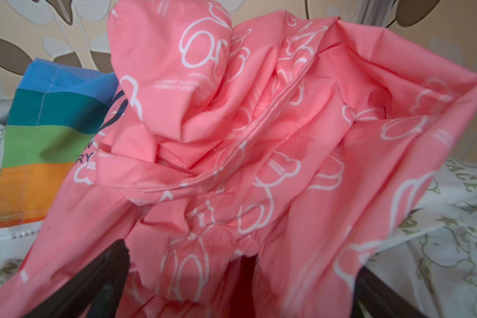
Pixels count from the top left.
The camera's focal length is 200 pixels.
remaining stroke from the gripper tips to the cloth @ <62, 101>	11.6 cm.
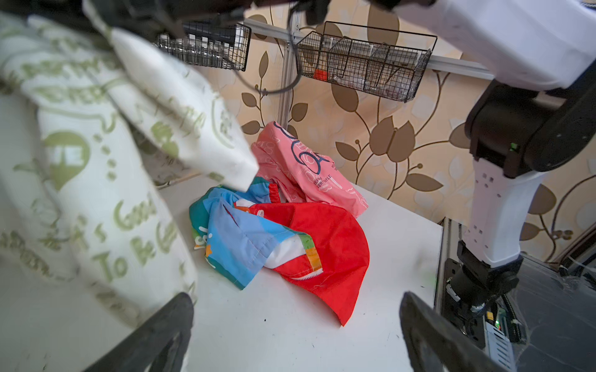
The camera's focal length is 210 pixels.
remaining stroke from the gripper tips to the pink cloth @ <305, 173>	38.6 cm.
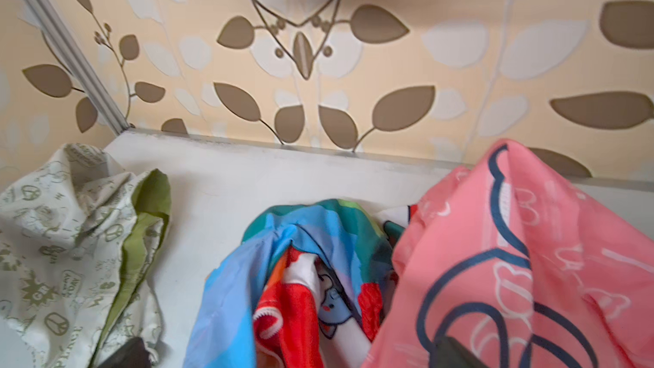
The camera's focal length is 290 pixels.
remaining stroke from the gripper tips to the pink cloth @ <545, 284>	9.0 cm.
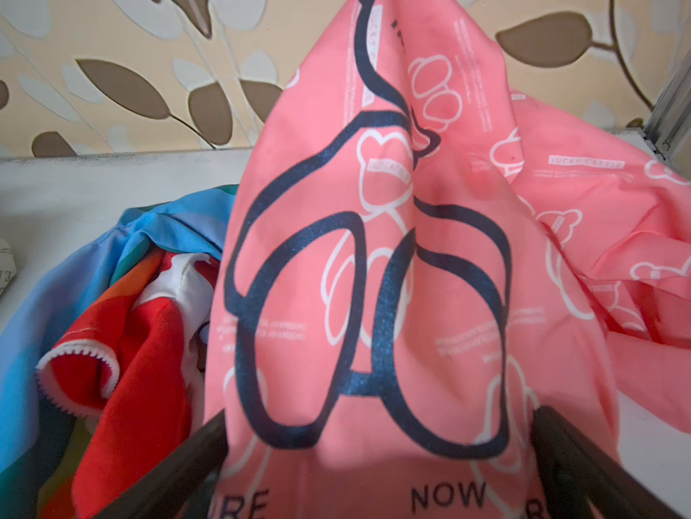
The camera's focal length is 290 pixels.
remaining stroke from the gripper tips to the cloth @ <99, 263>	11.9 cm.
